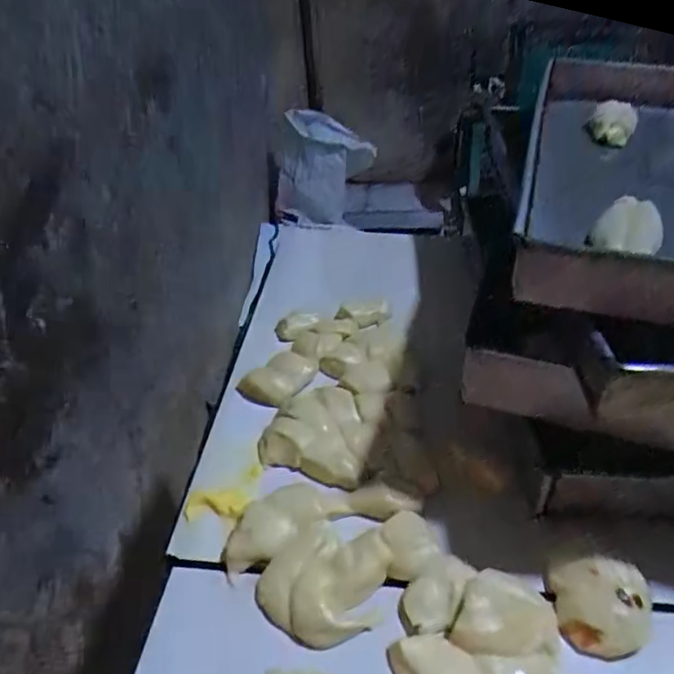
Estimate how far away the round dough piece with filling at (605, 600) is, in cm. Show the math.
Opposite edges: (546, 590), (649, 590)
Physical span ≈ 6.5 cm
Apparent span = 649 - 546 = 103 px
Focal length ≈ 570 px
Depth = focal length · physical span / apparent span = 570 · 6.5 / 103 = 36.0 cm
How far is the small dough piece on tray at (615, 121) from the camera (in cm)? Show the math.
Opposite edges: (586, 124), (637, 124)
Physical span ≈ 5.2 cm
Apparent span = 637 - 586 = 51 px
Depth = focal length · physical span / apparent span = 570 · 5.2 / 51 = 58.1 cm
